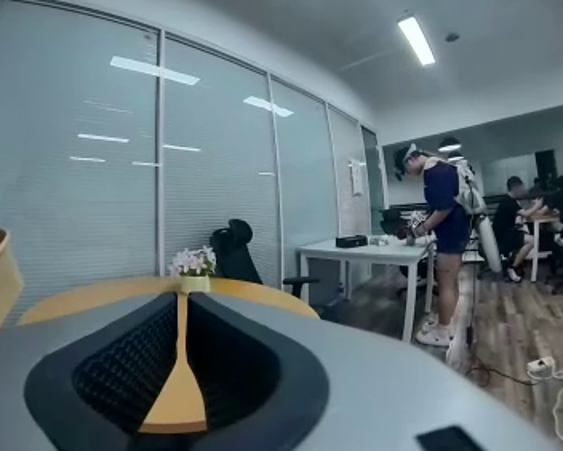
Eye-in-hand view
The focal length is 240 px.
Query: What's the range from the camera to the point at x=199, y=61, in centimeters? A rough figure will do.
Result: Estimated at 143 centimeters.
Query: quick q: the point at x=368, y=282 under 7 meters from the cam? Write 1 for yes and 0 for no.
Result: 1
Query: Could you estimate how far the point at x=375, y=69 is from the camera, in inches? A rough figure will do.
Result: It's 144 inches away.
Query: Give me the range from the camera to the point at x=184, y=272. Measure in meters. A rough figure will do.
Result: Roughly 0.96 meters from the viewpoint.
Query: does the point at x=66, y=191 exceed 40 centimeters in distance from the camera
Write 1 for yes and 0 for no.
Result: 1
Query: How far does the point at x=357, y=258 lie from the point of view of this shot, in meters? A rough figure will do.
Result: Maybe 1.92 meters.
